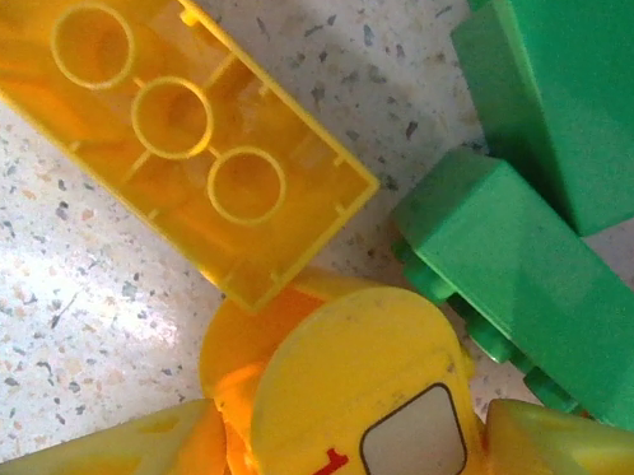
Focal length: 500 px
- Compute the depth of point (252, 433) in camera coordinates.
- 6.7 centimeters
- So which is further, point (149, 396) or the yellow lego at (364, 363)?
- Point (149, 396)
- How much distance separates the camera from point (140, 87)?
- 8.3 centimeters
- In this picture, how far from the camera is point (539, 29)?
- 6.8 centimeters
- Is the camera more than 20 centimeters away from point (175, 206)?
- No
